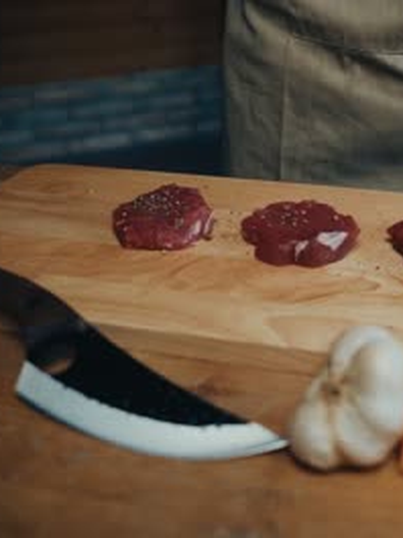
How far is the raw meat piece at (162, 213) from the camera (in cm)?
81.9
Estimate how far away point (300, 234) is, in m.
0.81
